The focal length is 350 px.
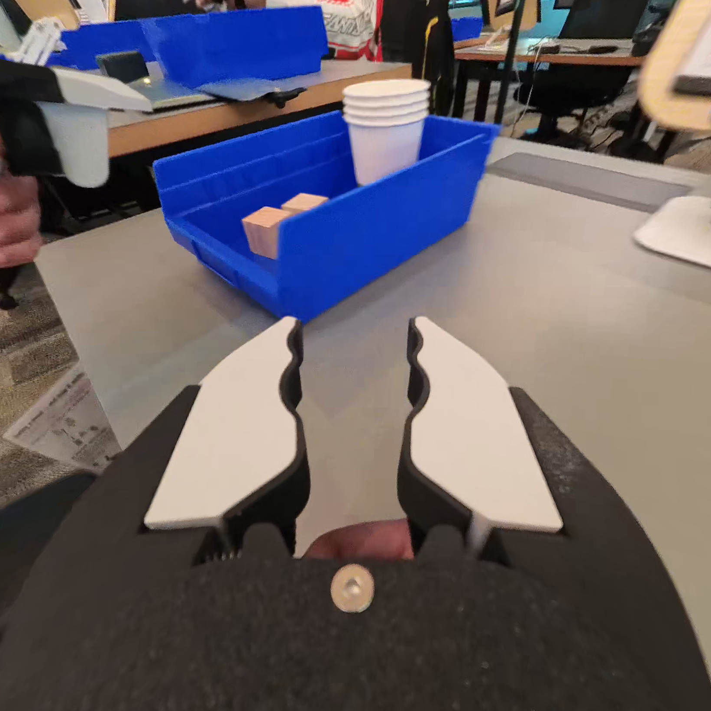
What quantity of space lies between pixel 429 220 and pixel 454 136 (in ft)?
0.385

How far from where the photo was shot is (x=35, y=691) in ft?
0.145

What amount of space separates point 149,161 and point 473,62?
8.648 feet

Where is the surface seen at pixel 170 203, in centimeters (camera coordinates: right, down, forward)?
(-19.1, -15.8, 35.6)

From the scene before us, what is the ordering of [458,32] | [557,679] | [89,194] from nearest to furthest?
[557,679] < [89,194] < [458,32]

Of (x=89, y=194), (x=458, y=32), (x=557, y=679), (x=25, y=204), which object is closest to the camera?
(x=557, y=679)

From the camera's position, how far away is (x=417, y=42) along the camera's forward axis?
121.2cm

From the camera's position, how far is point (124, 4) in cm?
137.6

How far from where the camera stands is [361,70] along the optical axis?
2.308 ft

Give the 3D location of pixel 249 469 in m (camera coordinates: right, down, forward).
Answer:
(-0.021, 0.023, 0.071)

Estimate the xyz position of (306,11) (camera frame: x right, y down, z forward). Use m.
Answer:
(-0.094, -0.658, 0.648)

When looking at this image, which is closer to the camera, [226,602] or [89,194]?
[226,602]

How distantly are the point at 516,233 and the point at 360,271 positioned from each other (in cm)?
21.0

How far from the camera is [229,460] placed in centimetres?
7.3

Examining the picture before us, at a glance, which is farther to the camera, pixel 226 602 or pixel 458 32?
pixel 458 32

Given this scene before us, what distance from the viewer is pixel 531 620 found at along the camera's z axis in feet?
0.154

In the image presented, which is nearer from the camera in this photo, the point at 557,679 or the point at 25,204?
the point at 557,679

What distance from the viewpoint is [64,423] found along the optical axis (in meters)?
0.548

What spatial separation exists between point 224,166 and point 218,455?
0.398m

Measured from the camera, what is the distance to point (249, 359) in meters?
0.101

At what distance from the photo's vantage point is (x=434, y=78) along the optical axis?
1247mm

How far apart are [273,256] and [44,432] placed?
0.486 m

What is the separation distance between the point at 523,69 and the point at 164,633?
297.5cm
